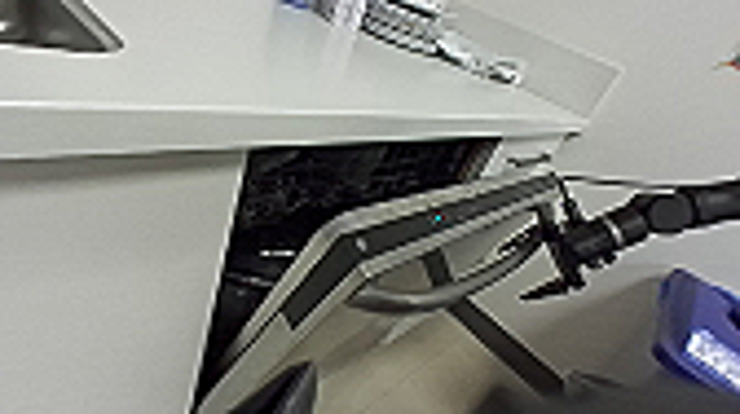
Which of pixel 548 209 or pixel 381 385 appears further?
pixel 381 385

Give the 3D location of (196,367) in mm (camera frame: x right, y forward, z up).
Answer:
(-266, 612, -245)

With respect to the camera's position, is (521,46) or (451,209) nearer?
(451,209)

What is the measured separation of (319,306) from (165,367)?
0.30m

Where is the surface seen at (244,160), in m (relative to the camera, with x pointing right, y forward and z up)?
(-0.135, 0.432, 0.051)

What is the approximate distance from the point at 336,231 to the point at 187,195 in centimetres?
16.3

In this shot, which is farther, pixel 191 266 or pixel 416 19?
pixel 416 19

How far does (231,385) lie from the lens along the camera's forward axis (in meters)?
0.62

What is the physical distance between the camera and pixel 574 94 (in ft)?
3.95

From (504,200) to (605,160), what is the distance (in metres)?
0.80

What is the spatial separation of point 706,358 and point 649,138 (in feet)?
2.11

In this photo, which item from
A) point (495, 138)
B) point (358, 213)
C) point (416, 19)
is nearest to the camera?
point (358, 213)

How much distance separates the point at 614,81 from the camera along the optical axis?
1.14 metres

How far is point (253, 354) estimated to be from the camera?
56.1cm

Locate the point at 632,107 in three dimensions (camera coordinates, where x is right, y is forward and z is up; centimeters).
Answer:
(73.9, 112.7, 28.2)

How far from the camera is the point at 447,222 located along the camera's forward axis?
47.7cm

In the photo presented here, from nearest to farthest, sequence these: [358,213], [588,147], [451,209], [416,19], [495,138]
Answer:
[358,213] → [451,209] → [495,138] → [416,19] → [588,147]

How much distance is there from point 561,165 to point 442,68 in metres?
0.54

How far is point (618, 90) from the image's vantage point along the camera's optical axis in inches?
44.77

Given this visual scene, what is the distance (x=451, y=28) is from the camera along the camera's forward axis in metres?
1.39

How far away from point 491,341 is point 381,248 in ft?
4.26

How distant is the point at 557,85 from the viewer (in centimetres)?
122.7

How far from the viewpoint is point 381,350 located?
1361mm
